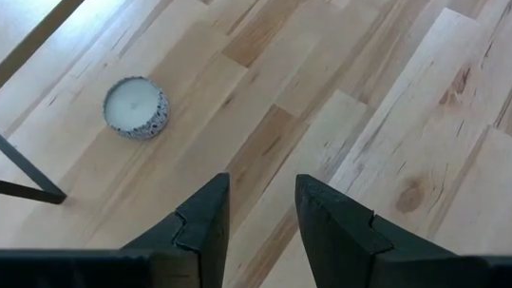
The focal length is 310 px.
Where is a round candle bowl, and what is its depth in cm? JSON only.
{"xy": [136, 105], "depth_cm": 30.0}
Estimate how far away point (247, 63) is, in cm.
33.5
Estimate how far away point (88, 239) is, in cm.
29.8
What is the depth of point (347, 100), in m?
0.308
